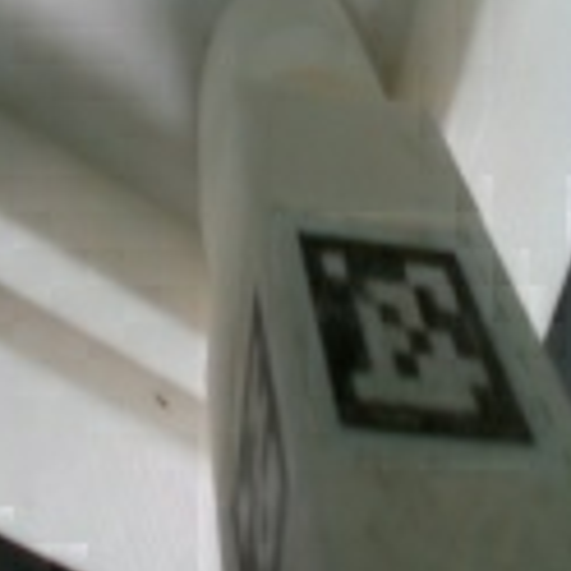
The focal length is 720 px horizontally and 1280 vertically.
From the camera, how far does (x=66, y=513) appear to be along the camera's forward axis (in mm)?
126

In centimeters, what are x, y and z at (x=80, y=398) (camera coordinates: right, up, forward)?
(-3.4, -1.1, 12.1)

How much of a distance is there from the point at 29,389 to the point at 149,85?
3.9 cm

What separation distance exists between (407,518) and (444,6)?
7.4cm

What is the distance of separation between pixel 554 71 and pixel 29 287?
8.5 centimetres

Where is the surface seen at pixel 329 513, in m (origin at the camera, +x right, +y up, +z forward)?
(0.004, -0.011, 0.062)

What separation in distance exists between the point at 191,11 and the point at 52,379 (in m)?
0.045

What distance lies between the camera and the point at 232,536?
8.0cm

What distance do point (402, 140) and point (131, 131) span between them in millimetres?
58

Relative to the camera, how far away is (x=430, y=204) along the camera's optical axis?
0.306 feet

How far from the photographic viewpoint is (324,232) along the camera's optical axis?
0.085 metres

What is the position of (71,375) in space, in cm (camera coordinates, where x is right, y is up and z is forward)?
(-3.6, -0.8, 12.0)

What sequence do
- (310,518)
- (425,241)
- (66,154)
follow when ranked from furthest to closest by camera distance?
(66,154) > (425,241) > (310,518)

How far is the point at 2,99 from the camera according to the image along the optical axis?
132 mm

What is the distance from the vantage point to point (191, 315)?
0.409 feet

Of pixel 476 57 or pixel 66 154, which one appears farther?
pixel 66 154

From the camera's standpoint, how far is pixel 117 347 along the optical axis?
119 mm

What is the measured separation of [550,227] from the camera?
0.122 metres

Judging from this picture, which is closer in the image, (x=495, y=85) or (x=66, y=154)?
(x=495, y=85)

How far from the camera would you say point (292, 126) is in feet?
0.321

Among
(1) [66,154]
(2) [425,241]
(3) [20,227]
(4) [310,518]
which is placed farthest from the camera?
(1) [66,154]

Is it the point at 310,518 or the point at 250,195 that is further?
the point at 250,195

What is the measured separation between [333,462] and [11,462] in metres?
0.077
